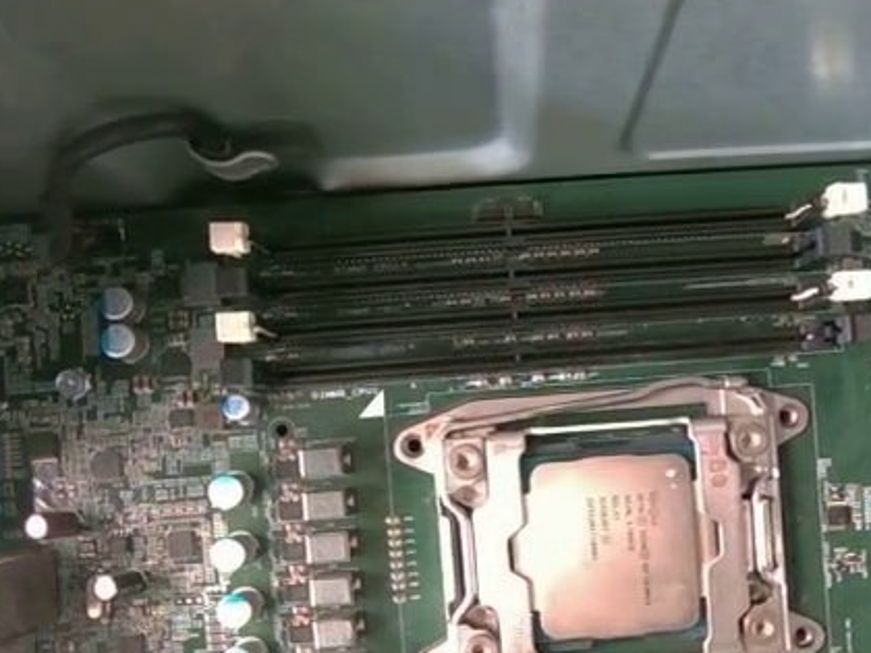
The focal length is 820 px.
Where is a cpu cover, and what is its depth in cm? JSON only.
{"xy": [482, 564], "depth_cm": 19.7}
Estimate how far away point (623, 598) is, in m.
0.20
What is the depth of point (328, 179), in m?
0.20
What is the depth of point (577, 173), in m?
0.20
